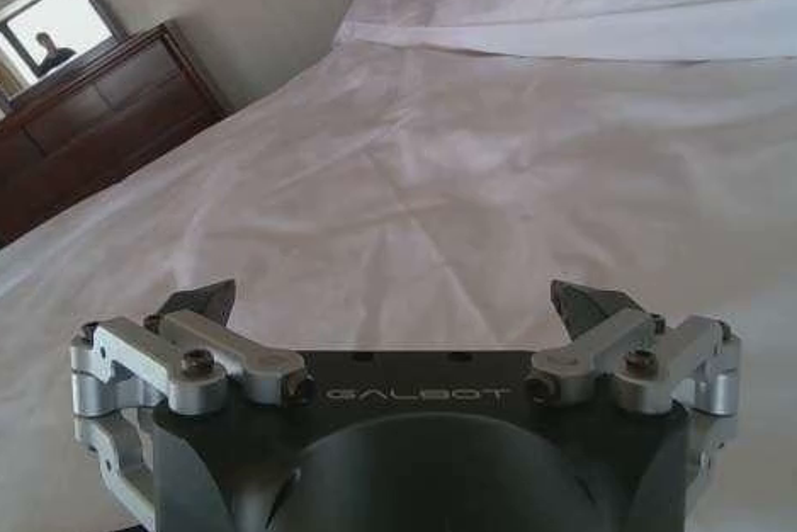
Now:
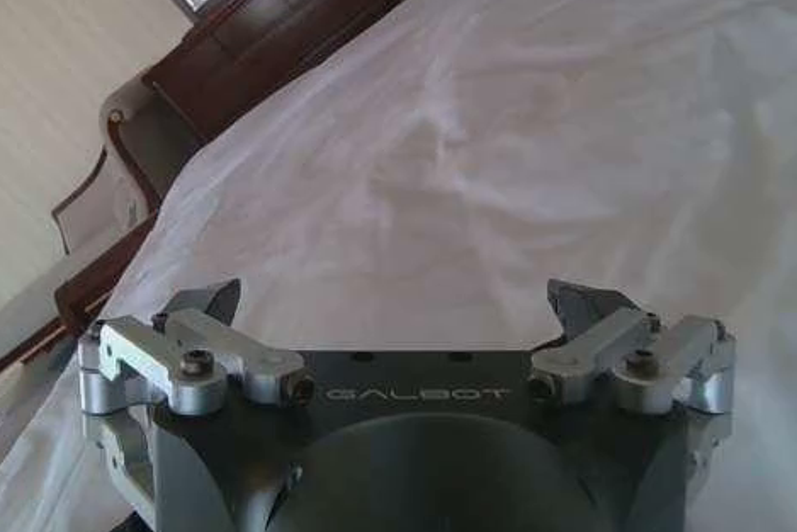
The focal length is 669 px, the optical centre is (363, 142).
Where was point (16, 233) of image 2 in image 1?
out of view
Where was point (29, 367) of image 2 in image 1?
out of view
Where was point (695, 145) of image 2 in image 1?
[337, 333]
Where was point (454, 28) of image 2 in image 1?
[223, 178]
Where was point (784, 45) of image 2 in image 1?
[412, 253]
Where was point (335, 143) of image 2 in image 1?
[98, 281]
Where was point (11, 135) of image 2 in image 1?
out of view
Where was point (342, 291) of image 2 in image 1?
[52, 447]
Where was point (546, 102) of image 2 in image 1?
[259, 274]
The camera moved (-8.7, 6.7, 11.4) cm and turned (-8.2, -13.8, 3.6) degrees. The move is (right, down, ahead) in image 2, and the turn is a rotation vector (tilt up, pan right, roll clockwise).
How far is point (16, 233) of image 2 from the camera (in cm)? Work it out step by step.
In image 1: out of view, so can't triangulate
Depth by eye ≈ 392.1 cm
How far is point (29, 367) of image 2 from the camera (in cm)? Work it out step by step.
In image 1: out of view, so can't triangulate
Depth by eye ≈ 399.9 cm
